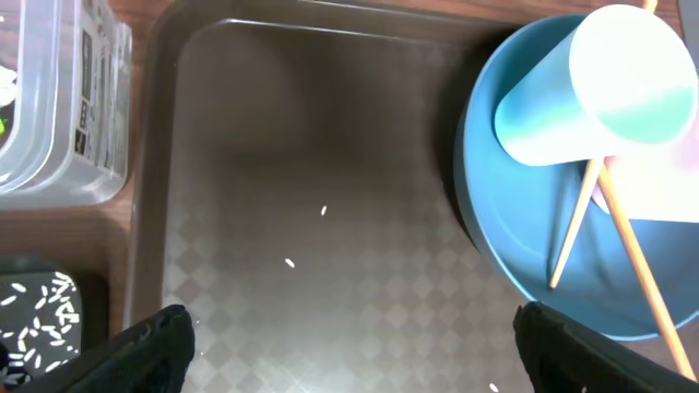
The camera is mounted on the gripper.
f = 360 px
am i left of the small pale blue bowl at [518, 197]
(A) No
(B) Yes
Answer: B
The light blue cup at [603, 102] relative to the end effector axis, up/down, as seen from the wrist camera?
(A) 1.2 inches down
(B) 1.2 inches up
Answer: B
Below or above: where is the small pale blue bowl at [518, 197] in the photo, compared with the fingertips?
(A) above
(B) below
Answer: A
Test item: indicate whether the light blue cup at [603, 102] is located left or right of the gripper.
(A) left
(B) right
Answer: B
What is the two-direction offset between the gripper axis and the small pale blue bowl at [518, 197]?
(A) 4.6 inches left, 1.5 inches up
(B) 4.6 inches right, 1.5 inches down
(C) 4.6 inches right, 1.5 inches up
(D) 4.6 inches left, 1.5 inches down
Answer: B
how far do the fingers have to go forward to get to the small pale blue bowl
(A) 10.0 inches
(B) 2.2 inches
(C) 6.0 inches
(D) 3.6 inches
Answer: C
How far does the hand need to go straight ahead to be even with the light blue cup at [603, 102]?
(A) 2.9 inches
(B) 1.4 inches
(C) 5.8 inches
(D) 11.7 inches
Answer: C
